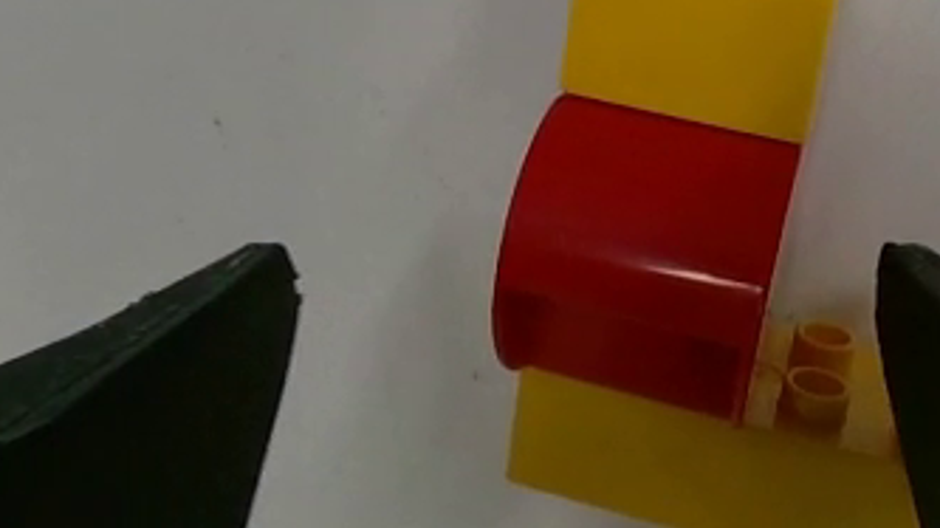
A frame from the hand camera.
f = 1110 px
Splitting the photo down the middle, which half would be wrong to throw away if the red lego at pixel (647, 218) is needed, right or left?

right

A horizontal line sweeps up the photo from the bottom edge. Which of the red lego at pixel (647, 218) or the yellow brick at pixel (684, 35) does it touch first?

the red lego

